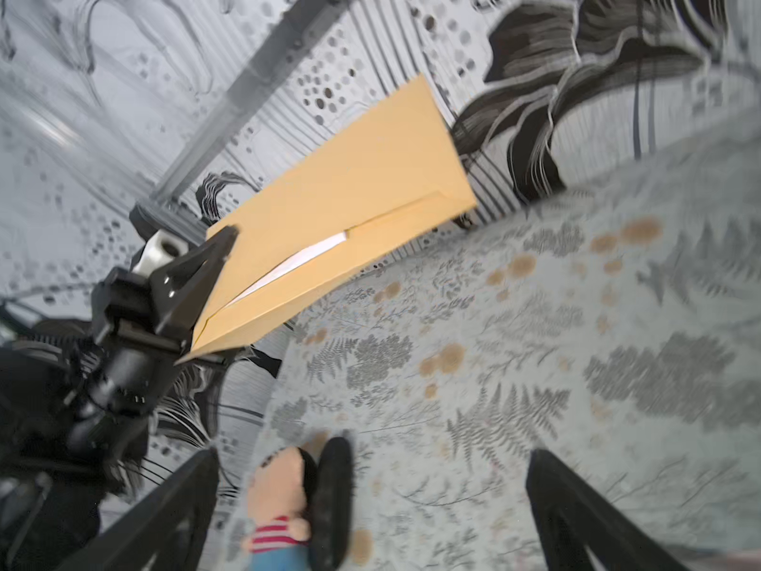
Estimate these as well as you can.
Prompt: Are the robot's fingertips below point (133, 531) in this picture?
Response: No.

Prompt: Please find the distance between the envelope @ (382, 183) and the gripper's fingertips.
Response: 6.0 in.

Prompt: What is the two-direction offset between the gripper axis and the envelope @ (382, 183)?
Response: 0.2 in to the right, 2.0 in up.

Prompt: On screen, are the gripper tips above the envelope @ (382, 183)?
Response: No.

